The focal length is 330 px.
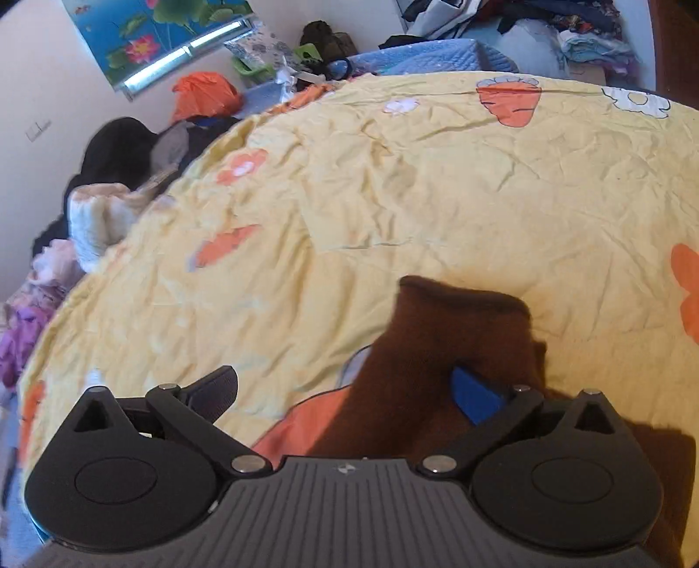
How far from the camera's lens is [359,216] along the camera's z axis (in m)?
0.260

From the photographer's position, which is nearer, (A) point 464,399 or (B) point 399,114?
(A) point 464,399

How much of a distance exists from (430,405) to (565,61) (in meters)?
1.834

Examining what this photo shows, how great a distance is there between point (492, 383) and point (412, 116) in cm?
35.3

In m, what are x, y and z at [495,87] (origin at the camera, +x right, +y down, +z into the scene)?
(0.204, -0.280, 0.344)

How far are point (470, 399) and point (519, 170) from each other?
207mm

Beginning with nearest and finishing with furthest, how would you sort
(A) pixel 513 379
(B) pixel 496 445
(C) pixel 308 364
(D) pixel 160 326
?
1. (B) pixel 496 445
2. (A) pixel 513 379
3. (C) pixel 308 364
4. (D) pixel 160 326

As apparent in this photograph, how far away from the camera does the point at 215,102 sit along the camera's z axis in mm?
1125

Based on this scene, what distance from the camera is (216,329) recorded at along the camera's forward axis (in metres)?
0.242

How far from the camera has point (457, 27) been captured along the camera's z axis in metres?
1.145

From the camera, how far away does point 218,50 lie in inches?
67.09

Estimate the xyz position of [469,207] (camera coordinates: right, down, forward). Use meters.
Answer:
(0.091, -0.062, 0.221)

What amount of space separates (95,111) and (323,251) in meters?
2.121

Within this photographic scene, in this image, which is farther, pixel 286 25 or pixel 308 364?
pixel 286 25

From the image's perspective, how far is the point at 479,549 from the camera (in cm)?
3.5

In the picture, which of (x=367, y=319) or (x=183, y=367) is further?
(x=183, y=367)

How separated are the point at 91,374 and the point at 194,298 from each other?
178 mm

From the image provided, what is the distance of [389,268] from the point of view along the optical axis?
0.213m

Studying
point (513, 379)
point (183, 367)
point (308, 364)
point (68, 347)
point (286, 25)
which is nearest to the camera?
point (513, 379)

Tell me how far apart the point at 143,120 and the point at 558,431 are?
2297mm

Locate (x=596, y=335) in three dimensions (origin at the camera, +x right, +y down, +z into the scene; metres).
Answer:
(0.127, 0.022, 0.128)

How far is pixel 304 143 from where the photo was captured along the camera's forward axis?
42.2 cm

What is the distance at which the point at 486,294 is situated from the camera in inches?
5.75
